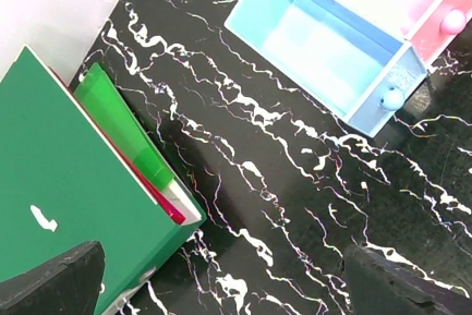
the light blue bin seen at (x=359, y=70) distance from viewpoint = 40.7 cm
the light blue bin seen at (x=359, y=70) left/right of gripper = right
